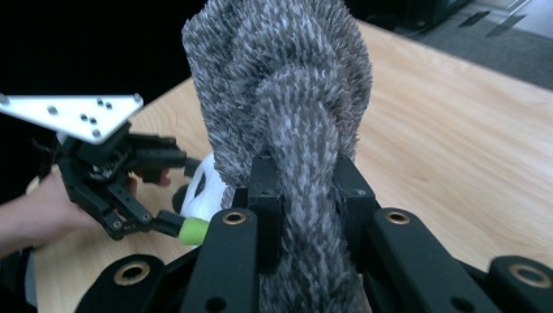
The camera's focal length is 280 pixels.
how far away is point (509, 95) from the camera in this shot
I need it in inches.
About 13.1 in.

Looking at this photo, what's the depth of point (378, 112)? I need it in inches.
About 14.3 in.

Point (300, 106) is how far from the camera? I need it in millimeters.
About 87 mm.

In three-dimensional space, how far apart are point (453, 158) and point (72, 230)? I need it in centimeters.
About 39.2 cm.

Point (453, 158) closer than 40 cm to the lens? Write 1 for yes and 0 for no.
1

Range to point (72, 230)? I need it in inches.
About 10.6 in.

